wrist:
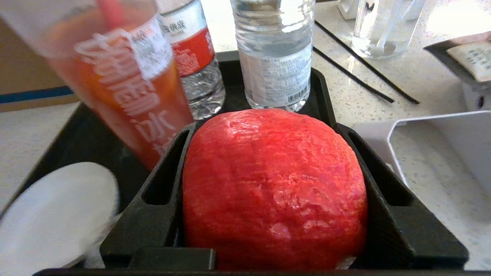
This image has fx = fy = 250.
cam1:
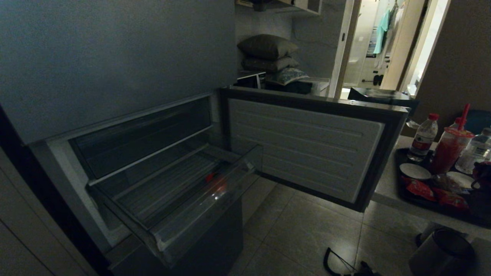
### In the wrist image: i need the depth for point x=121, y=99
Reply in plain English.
The z-distance from the camera to point x=121, y=99 is 15.5 cm.

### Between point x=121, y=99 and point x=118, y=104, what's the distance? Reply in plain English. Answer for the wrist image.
Point x=118, y=104 lies at a distance from point x=121, y=99 of about 0.6 cm.

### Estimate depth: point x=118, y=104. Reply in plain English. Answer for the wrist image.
In camera coordinates, point x=118, y=104 has a depth of 15.9 cm.

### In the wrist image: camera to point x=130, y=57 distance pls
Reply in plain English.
Point x=130, y=57 is at a depth of 14.0 cm.

